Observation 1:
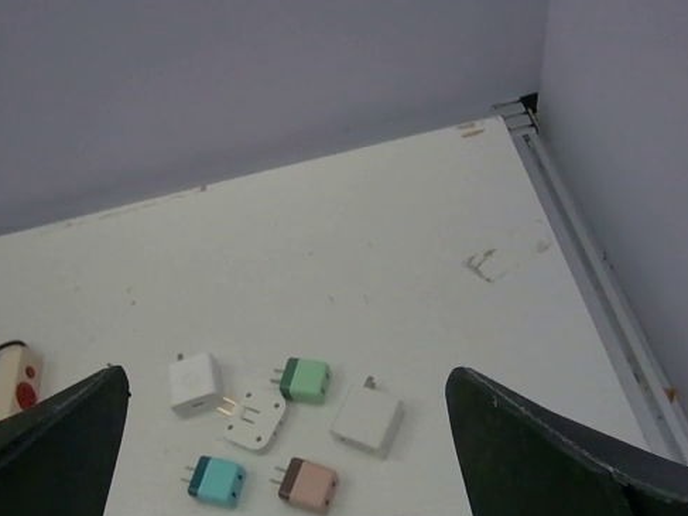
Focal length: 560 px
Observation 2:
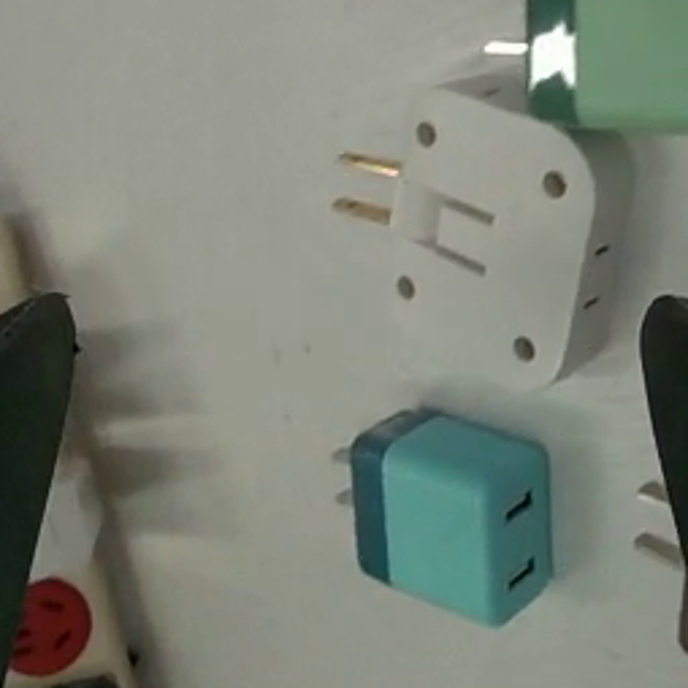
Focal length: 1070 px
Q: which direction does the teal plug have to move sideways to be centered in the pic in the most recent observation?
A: left
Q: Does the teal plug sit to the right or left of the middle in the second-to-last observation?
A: left
